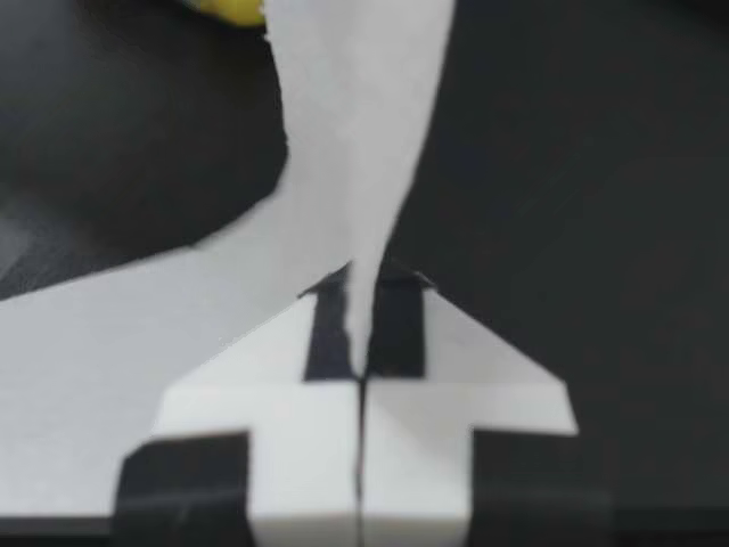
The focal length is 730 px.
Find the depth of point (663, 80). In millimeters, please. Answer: 360 mm
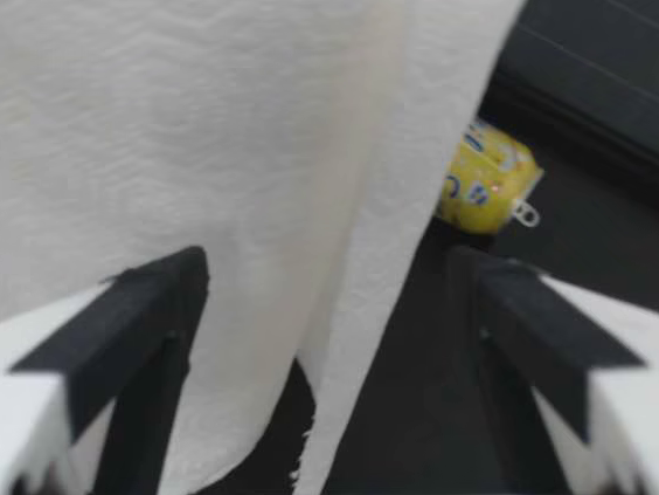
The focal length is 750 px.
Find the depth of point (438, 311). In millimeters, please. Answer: 433 mm
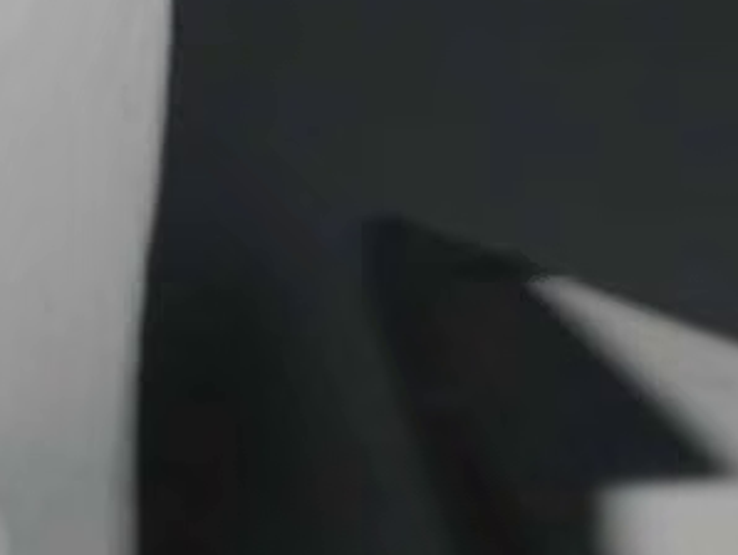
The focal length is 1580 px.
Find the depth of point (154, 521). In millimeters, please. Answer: 199 mm
